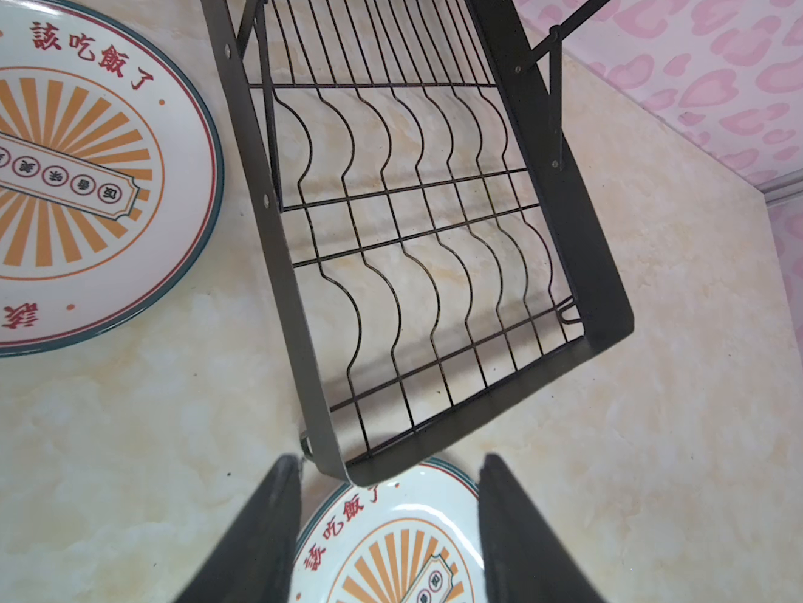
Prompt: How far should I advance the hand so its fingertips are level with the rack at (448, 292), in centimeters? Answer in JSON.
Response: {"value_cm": 22.7}

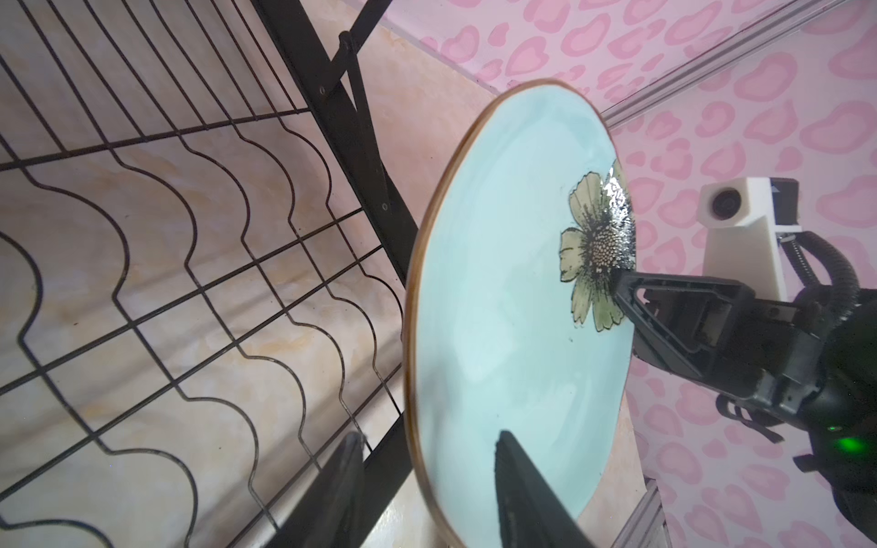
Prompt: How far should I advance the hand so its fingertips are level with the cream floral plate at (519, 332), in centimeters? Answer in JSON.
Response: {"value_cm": 5.2}

